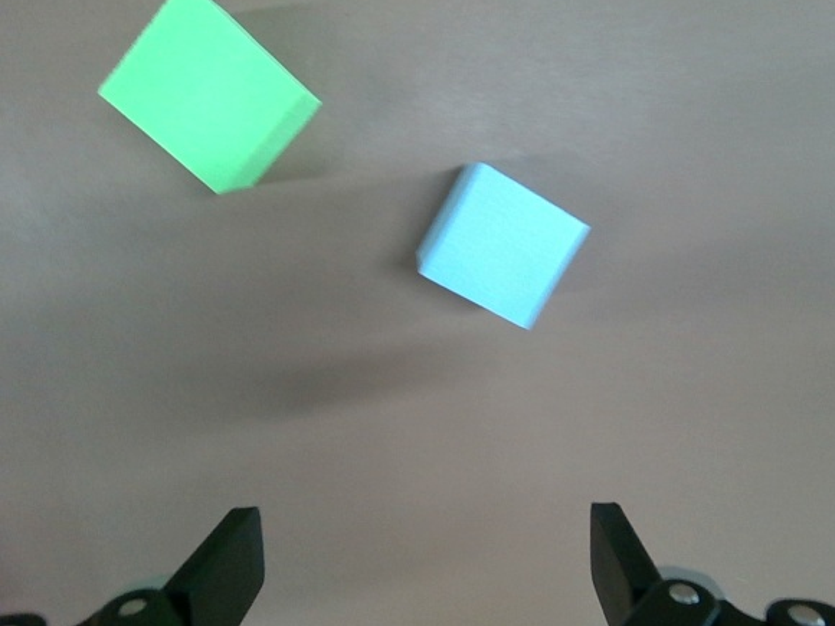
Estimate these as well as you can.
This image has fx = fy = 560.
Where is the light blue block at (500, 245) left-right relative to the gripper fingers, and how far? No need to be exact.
My estimate is 3 centimeters right.
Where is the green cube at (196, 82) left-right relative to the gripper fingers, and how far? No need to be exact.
My estimate is 10 centimeters left.
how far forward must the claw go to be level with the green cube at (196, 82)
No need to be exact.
8 centimeters in the pointing direction.
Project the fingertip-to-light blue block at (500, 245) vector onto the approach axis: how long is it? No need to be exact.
11 centimeters or so.
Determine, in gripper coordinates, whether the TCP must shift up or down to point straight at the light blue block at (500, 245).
Go up.
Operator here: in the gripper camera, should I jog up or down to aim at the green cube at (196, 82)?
Looks like up.
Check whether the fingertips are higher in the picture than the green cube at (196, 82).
No.
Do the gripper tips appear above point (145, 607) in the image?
Yes.
